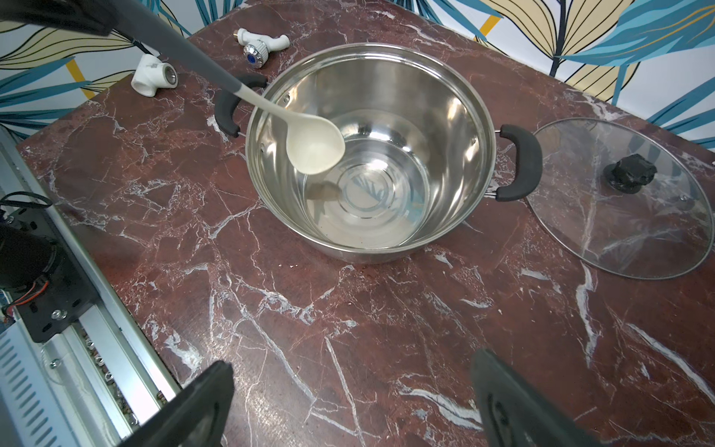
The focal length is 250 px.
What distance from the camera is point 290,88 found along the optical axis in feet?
1.020

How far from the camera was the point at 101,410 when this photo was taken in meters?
0.273

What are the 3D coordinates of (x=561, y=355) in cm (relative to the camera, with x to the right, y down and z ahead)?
(23.9, 14.4, 28.3)

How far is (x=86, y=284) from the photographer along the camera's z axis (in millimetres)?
316

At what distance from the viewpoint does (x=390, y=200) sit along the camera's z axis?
0.364 meters

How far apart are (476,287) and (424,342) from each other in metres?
0.093

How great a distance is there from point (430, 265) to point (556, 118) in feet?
1.095

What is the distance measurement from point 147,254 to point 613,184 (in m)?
0.638

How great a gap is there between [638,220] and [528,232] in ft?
0.500

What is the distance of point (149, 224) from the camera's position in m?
0.360

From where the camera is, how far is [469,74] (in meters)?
0.462

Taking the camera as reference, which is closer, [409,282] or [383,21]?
[409,282]

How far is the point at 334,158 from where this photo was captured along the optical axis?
0.333 metres

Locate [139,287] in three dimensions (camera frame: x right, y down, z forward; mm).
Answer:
(-274, 82, 325)

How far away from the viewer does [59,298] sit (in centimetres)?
30.8

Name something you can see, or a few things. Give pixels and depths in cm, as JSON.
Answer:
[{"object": "worktop", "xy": [271, 328], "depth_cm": 30.2}]

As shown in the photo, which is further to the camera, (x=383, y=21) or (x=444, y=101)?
(x=383, y=21)
